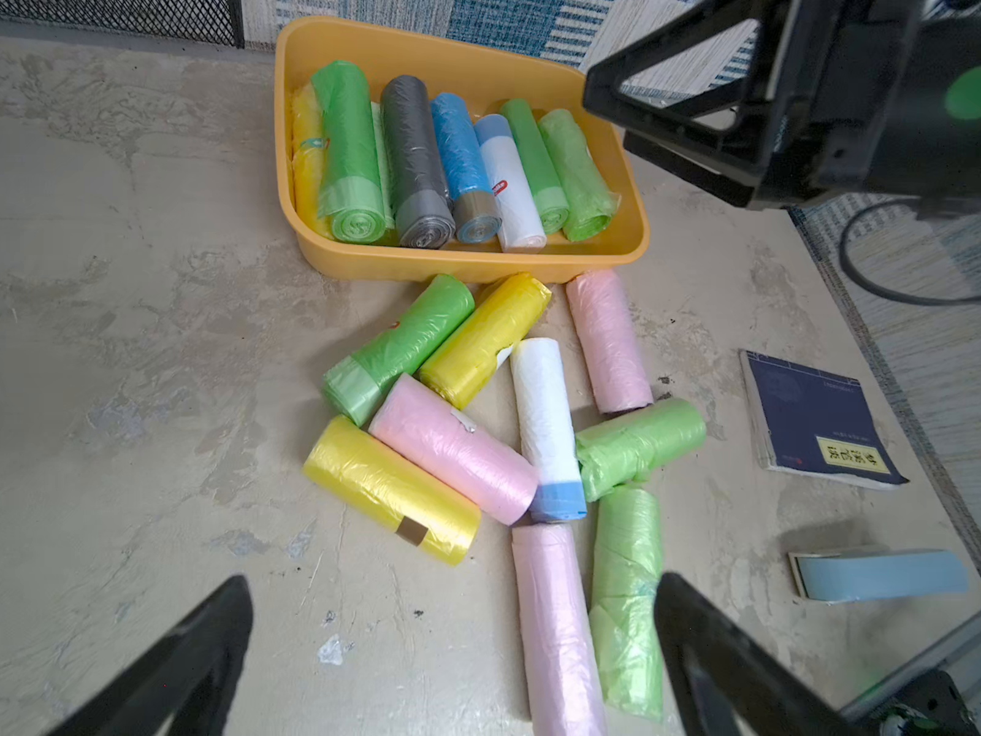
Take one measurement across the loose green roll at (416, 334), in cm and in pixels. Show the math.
Physical size ≈ 14.4 cm
Endpoints: (335, 407), (468, 289)
Apparent size = √((468 − 335)² + (407 − 289)²) = 178 px
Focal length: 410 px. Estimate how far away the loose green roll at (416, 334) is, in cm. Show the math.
Distance from the camera = focal length × physical size ÷ apparent size = 410 × 14.4 ÷ 178 = 33.2 cm
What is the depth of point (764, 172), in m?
0.153
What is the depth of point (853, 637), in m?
0.402
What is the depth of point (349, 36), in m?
0.386
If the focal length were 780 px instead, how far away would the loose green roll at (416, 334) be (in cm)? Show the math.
Distance from the camera = focal length × physical size ÷ apparent size = 780 × 14.4 ÷ 178 = 63.1 cm
